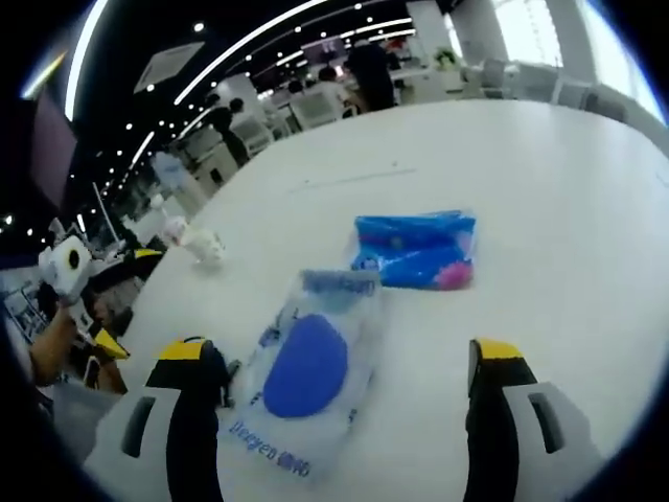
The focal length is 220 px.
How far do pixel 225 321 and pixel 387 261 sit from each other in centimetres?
23.2

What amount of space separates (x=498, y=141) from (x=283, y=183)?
0.527 m

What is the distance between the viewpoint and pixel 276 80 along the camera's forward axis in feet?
8.413

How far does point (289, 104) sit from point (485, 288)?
11.972ft

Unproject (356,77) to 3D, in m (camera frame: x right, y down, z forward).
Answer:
(0.198, -1.880, 1.934)

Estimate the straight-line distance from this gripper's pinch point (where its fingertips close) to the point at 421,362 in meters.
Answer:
0.076

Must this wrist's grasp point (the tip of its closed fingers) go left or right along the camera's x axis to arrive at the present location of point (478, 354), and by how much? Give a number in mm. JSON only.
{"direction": "right", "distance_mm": 52}

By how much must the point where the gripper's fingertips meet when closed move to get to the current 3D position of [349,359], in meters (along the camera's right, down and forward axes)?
(-0.002, 0.039, 0.041)

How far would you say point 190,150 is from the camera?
3941 mm

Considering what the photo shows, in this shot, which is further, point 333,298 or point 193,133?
point 193,133

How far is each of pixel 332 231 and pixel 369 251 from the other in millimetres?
93

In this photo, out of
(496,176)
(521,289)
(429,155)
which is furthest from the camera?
(429,155)

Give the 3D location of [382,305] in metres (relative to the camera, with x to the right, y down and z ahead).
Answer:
(0.043, 0.058, 0.211)

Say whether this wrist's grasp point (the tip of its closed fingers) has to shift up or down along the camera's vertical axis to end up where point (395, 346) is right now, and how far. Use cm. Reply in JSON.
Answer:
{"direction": "down", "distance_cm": 3.2}

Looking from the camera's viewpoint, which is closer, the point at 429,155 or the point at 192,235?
the point at 192,235

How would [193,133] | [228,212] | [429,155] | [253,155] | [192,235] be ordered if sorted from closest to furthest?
[192,235]
[429,155]
[228,212]
[253,155]
[193,133]

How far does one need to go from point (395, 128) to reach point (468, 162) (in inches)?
12.85

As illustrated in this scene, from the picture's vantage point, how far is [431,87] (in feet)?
6.709

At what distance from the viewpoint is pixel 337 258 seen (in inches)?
11.02

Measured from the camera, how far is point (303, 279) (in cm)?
24.8

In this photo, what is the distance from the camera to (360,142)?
0.568m

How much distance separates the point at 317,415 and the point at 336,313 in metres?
0.100

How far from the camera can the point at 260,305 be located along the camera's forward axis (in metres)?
0.268

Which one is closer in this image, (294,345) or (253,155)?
(294,345)

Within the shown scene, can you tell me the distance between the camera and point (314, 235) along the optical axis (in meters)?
0.331

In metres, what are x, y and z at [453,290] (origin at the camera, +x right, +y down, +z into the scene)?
(0.110, 0.042, 0.191)

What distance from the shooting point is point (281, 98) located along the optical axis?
280.3 centimetres
